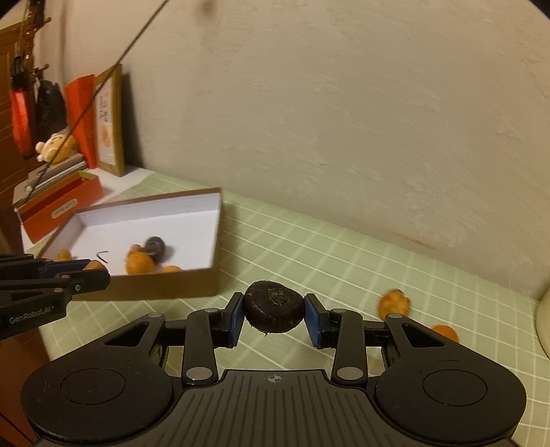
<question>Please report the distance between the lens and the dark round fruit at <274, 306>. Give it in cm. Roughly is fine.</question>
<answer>13</answer>
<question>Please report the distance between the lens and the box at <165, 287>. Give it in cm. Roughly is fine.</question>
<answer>29</answer>
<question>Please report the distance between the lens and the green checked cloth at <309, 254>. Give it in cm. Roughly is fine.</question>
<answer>36</answer>
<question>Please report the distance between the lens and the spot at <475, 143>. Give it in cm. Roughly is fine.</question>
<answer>24</answer>
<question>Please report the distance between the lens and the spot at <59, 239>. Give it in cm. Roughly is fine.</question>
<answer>37</answer>
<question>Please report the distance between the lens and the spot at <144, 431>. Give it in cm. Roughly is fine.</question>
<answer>4</answer>
